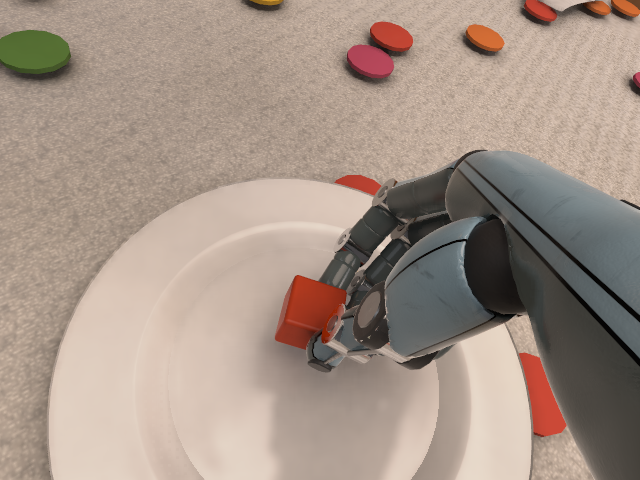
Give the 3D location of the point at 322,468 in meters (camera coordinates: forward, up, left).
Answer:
(0.212, -0.117, -0.001)

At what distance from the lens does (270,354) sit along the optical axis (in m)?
0.238

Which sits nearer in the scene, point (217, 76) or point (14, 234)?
point (14, 234)

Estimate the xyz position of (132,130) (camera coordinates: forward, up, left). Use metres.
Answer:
(0.313, 0.083, 0.142)

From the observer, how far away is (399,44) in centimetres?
44.7

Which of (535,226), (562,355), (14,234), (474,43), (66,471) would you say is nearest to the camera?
(562,355)

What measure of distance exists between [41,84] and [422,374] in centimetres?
34.8

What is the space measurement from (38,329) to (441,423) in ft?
0.750

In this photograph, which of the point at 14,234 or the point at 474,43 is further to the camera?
the point at 474,43

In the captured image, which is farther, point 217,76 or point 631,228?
point 217,76

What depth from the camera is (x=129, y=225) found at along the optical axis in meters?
0.269

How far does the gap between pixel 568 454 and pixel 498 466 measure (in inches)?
2.53

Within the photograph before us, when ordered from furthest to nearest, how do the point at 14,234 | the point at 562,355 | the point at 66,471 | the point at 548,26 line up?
1. the point at 548,26
2. the point at 14,234
3. the point at 66,471
4. the point at 562,355

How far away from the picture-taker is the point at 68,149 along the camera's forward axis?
0.290 meters

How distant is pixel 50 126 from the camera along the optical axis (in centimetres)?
29.7

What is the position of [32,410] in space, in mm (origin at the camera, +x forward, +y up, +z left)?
(202, -83, 140)

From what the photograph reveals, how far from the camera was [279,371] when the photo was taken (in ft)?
0.767

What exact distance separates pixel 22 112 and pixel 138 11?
0.164m

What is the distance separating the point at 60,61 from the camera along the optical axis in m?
0.318

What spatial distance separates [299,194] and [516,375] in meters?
0.181

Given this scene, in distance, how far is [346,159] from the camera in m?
0.349

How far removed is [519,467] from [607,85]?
0.522 metres

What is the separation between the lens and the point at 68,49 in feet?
1.074
